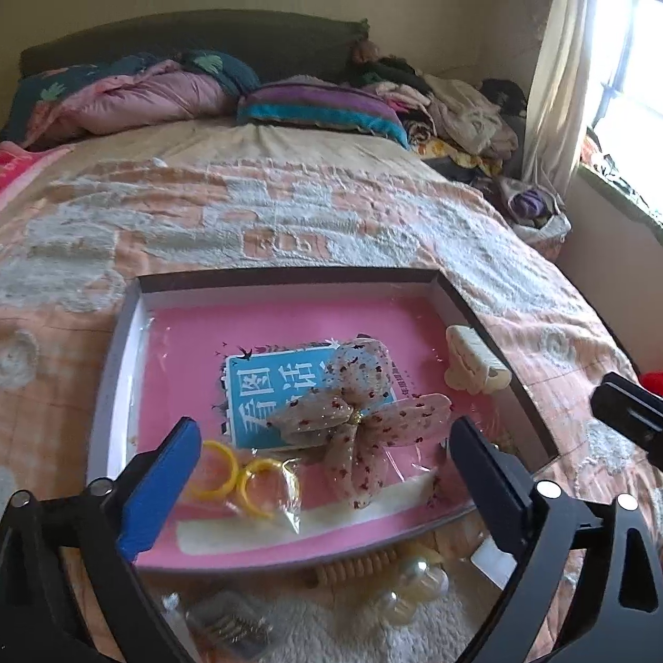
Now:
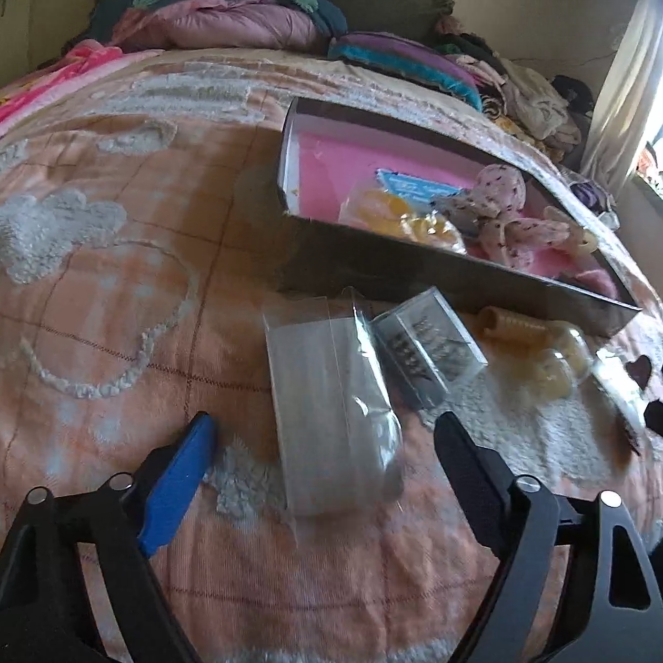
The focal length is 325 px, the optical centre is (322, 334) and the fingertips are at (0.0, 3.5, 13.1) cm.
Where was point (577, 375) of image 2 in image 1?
[424, 599]
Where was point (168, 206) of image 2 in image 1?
[42, 478]
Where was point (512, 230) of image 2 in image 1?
[372, 428]
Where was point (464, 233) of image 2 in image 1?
[312, 450]
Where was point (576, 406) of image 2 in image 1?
[447, 600]
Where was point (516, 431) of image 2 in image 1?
[348, 656]
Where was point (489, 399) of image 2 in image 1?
[320, 633]
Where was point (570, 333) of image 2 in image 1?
[414, 568]
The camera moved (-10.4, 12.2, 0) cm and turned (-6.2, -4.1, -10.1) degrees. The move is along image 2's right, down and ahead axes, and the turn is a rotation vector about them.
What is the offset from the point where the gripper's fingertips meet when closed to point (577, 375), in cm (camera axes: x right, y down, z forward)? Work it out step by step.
In image 1: (424, 599)
Lens distortion: too large to triangulate
Estimated depth ≈ 14.2 cm
Right of the camera ≈ 14.5 cm
Down from the camera ≈ 2.4 cm
From the fingertips = (right, down, depth) - fingertips = (14.5, 2.4, 14.2) - (0.0, 3.5, 13.1) = (14.5, -1.1, 1.1) cm
Would closing now pinch that exact spot? no
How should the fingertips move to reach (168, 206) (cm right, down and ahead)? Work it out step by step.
In image 1: (42, 478)
Lens distortion: too large to triangulate
Estimated depth ≈ 16.4 cm
Right of the camera ≈ -9.0 cm
Down from the camera ≈ -7.5 cm
From the fingertips = (right, down, depth) - fingertips = (-9.0, -7.5, 16.4) - (0.0, 3.5, 13.1) = (-9.0, -11.0, 3.3) cm
Would closing now pinch that exact spot? no
